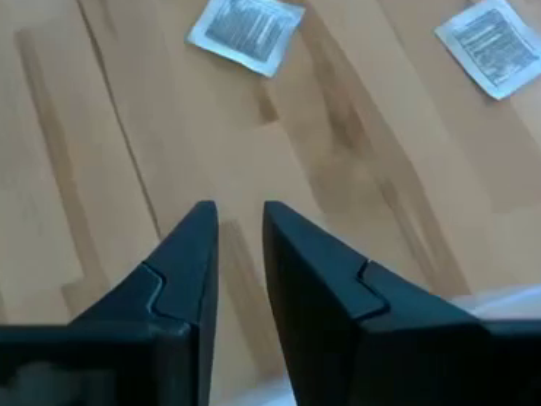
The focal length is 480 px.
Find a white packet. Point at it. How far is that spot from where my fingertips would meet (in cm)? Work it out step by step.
Where the fingertips would meet: at (251, 228), depth ≈ 10.9 cm
White packet: at (247, 24), depth ≈ 29.2 cm
Forward = object depth − fingertip depth = 29.2 − 10.9 = 18.3 cm
Right of the fingertips ≈ 1.5 cm
Down from the fingertips ≈ -9.3 cm
Straight-line distance = √(forward² + right² + down²) = √(18.3² + 1.5² + (-9.3)²) = 20.6 cm
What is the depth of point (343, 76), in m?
0.283
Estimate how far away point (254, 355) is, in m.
0.240
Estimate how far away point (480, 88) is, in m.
0.280
